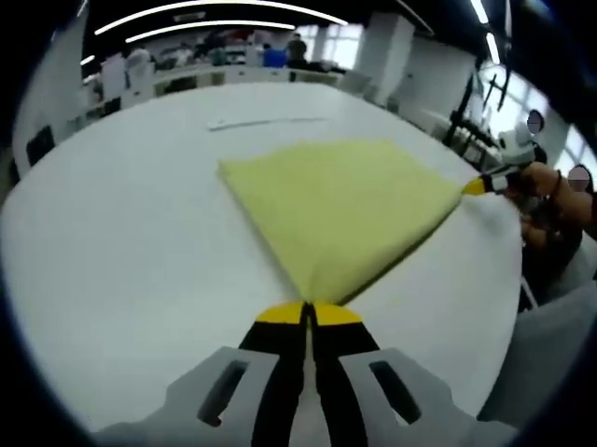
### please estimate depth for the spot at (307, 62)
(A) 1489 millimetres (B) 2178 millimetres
B

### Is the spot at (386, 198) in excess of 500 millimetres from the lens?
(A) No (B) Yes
A

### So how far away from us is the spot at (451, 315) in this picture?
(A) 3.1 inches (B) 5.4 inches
B

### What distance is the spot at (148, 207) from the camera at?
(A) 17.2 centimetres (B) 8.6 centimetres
A

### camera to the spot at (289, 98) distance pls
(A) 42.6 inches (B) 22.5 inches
B

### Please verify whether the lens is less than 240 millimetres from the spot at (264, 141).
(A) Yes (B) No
B

